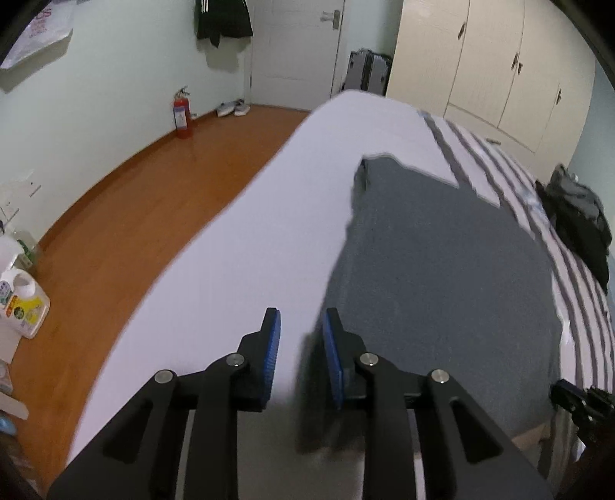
Depth reading at the spot at column 327, row 98? Roughly is fine. Reply in plain English. 1637 millimetres, roughly.
Does the spot at column 441, row 157 fall at a range of less than 800 millimetres from the camera? Yes.
quick check: the spot at column 133, row 352 or the spot at column 253, row 227 closer to cam? Reply in plain English. The spot at column 133, row 352 is nearer.
Which is at a greater distance from the camera, the spot at column 418, row 224 or the spot at column 426, row 194? Reply in plain English. The spot at column 426, row 194 is the farther one.
